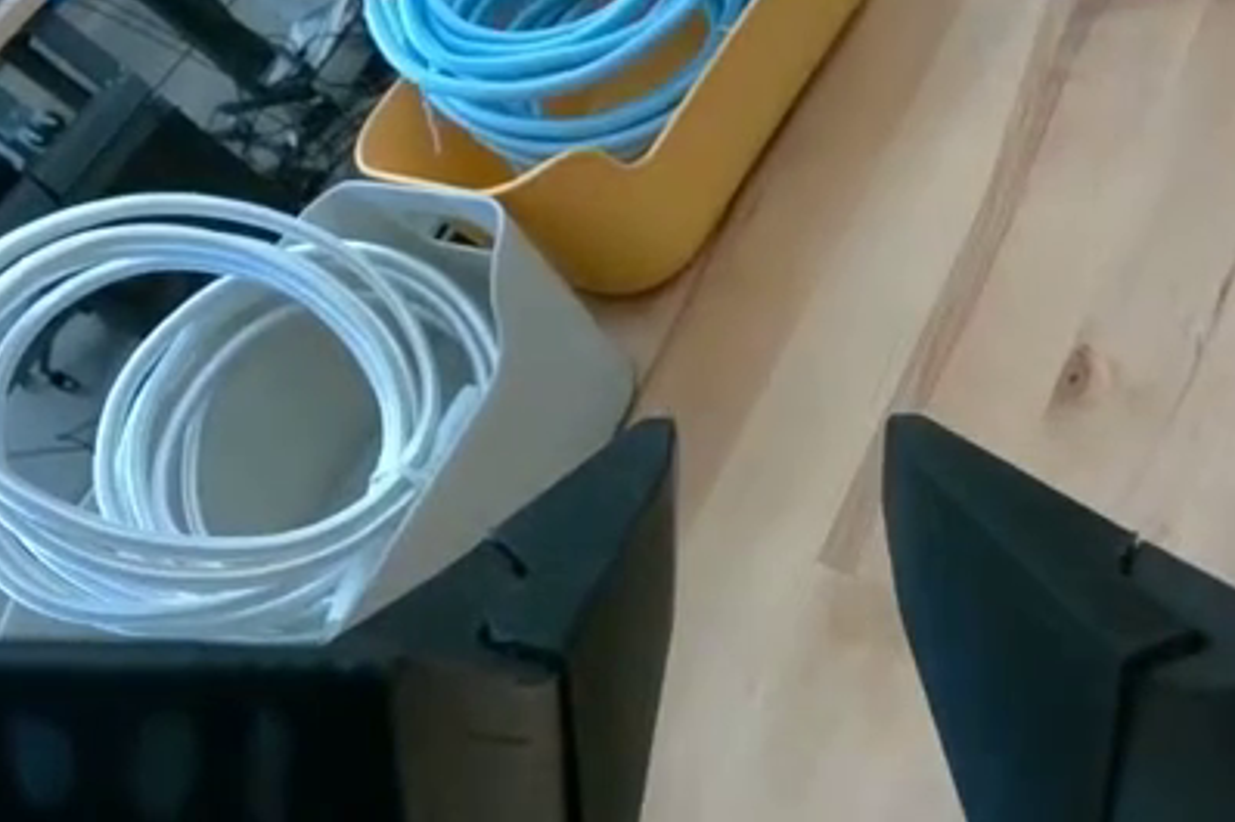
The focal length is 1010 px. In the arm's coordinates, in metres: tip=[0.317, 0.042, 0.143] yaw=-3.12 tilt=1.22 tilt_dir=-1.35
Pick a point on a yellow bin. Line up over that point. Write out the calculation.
Yellow bin: at (743, 54)
Going straight down, the gripper lands: below the image
Error right in the image ≈ -0.033 m
Error up in the image ≈ 0.256 m
Image right, in the arm's axes = (cos(yaw), sin(yaw)) = (cos(-3.12), sin(-3.12)) = (-1.000, -0.022)
Image up, in the arm's axes = (-sin(yaw), cos(yaw)) = (0.022, -1.000)
Move = error right × image right + error up × image up = -0.033 × (-1.000, -0.022) + 0.256 × (0.022, -1.000) = (0.039, -0.255) m
New position = tip + move = (0.317, 0.042) + (0.039, -0.255) = (0.356, -0.213) m
Distance to move = √(0.039² + (-0.255)²) = 0.258 m
Lined up to begin with (within 0.02 m)? 0.258 ≥ 0.02, so no
